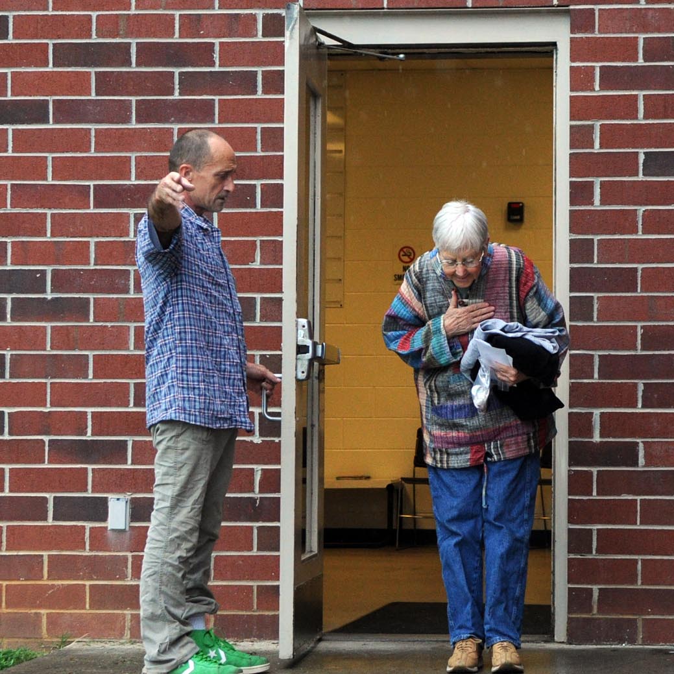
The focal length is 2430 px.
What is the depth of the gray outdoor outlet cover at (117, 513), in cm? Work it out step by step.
Edge pixels: (119, 495), (118, 531)
Actual span ≈ 13.9 cm
Span in pixels = √((119 − 118)² + (531 − 495)²) = 36 px
Depth = focal length × actual span / span in pixels = 2430 × 13.9 / 36 = 938.2 cm
